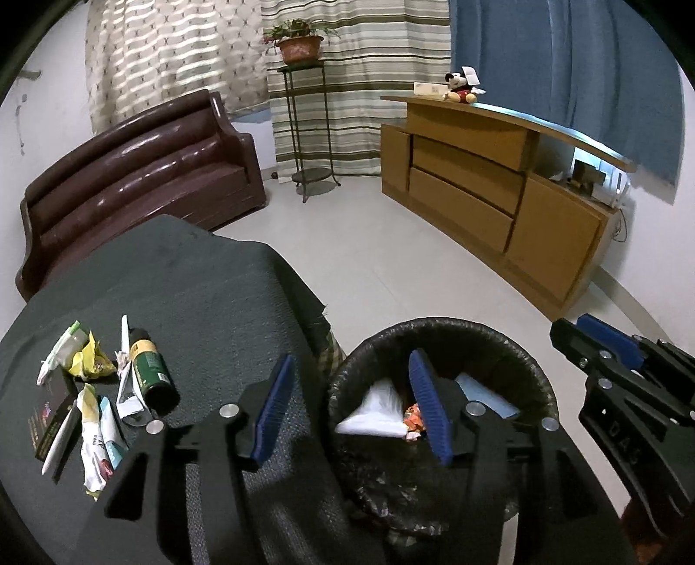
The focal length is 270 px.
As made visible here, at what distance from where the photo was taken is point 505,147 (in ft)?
2.29

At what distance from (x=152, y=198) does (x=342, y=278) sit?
1.35 meters

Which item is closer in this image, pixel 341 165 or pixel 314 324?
pixel 314 324

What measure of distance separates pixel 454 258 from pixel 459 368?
3.052 ft

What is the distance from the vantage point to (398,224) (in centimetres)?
138.9

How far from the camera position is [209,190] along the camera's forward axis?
133.5cm

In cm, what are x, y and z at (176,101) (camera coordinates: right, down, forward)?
(-126.6, -138.0, 121.7)

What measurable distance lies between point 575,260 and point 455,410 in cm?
91.5

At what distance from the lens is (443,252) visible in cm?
118.2

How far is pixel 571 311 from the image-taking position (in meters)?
0.84

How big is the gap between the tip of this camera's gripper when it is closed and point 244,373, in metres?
0.07

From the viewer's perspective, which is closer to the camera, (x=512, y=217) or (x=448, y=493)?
(x=448, y=493)

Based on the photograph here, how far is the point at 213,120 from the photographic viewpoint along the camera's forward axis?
1457mm

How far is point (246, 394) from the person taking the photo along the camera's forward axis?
85mm

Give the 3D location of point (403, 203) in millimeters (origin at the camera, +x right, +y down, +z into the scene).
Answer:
(305, -537, 1507)

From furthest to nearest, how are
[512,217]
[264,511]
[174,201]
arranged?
[174,201] > [512,217] > [264,511]

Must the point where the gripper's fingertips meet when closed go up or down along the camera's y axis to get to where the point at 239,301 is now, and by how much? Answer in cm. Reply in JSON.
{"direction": "up", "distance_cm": 2.9}

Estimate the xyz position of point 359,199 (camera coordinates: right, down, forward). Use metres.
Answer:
(0.050, -0.602, 1.635)

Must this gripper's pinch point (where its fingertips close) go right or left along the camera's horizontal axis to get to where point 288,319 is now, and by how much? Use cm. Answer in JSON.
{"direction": "left", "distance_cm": 4.7}

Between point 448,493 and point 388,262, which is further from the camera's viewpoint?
point 388,262

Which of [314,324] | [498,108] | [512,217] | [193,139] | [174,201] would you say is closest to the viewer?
[314,324]

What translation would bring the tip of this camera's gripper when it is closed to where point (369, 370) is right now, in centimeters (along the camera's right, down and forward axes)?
(1.9, 4.9, 15.0)

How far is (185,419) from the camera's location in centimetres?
12.5

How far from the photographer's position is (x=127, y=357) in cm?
14.3

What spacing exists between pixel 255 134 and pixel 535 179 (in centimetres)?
196.7

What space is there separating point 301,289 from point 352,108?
1788 mm

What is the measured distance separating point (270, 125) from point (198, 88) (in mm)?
713
